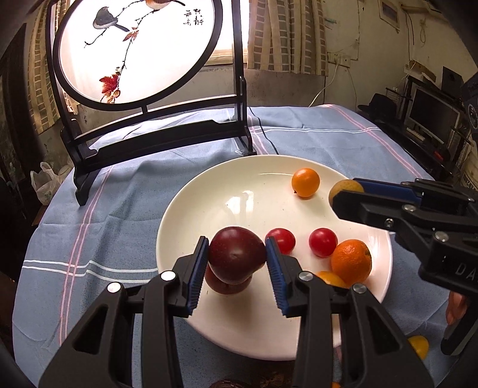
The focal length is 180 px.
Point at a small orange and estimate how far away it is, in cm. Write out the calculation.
Position in the image: (306, 181)
Edges: (295, 172), (315, 192)
Size in the image = sqrt((315 - 295)**2 + (192 - 172)**2) = 28 px
True size ~ 3.7 cm
Distance = focal length * true size / size in the image = 180 * 3.7 / 28 = 23.8 cm
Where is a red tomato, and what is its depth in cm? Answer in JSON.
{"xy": [322, 240], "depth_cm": 16.3}
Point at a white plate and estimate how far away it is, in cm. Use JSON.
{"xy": [249, 193], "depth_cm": 24.9}
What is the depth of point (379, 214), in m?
0.072
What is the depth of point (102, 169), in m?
0.337
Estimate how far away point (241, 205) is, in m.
0.236
